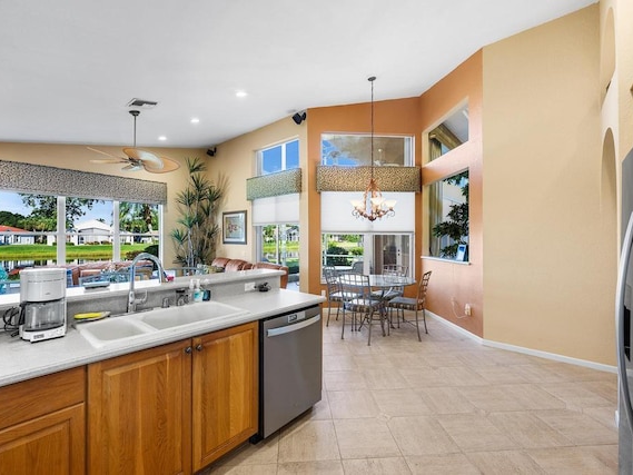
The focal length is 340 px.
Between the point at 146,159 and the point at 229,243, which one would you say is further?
the point at 229,243

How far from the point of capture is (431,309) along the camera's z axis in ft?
18.2

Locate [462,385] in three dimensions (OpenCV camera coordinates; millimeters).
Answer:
(1335, 1356, 3103)

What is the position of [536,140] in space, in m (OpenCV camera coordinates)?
(2.47, -1.09, 3.80)

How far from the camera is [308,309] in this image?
8.08 ft

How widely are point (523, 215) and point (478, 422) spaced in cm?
244

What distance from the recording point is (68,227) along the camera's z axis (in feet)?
22.2

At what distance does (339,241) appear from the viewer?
19.6 feet

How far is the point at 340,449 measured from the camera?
85.7 inches

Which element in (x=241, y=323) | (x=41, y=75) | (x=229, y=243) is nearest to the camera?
(x=241, y=323)

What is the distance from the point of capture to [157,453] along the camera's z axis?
5.32ft

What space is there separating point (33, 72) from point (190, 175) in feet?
13.2

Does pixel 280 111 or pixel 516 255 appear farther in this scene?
pixel 280 111

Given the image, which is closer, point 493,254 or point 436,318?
point 493,254

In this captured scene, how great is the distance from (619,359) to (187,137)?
7357 mm

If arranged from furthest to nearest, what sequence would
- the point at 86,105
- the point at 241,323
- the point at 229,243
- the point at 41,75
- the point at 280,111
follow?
the point at 229,243
the point at 280,111
the point at 86,105
the point at 41,75
the point at 241,323

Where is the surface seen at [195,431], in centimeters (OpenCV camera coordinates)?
(-64, 103, 179)

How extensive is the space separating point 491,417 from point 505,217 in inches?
93.0

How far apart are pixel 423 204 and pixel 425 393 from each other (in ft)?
11.7

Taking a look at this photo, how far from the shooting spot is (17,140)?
6.21 meters

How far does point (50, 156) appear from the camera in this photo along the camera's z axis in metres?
6.52

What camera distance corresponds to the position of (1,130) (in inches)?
222

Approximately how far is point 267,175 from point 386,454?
205 inches
